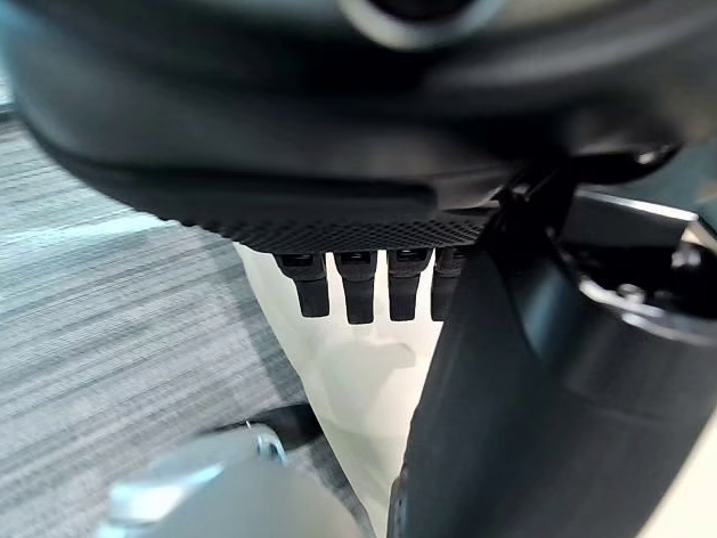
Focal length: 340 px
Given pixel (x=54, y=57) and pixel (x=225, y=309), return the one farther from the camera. pixel (x=225, y=309)
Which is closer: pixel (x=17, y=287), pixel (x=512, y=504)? pixel (x=512, y=504)
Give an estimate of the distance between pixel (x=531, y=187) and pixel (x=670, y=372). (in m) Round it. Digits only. 0.04
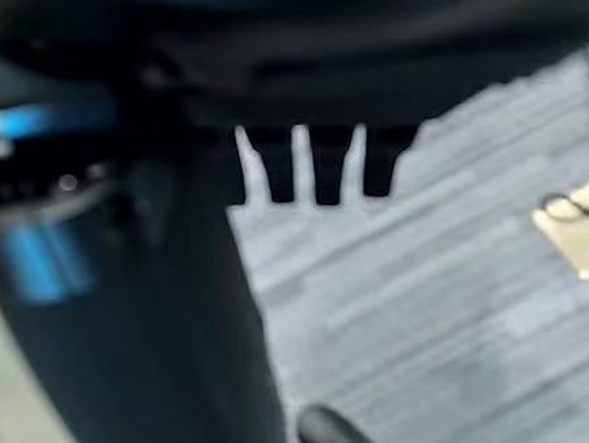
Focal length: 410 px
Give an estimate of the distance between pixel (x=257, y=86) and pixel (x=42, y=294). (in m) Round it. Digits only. 0.05
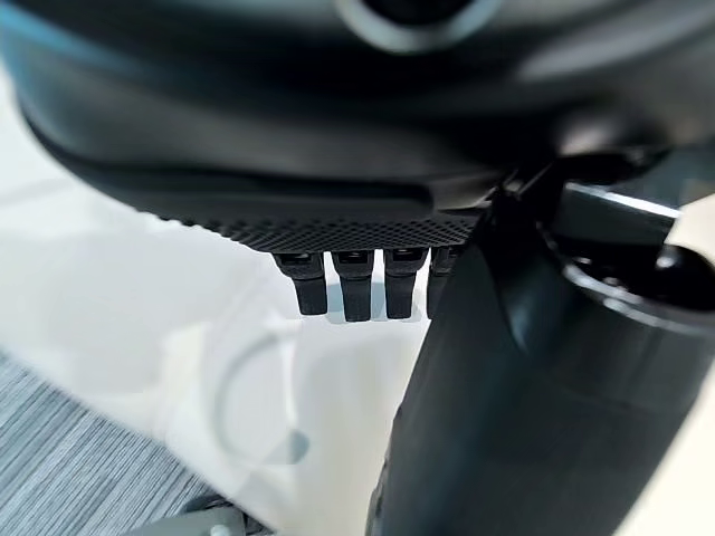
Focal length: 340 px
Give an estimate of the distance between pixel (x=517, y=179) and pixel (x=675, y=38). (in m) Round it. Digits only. 0.03
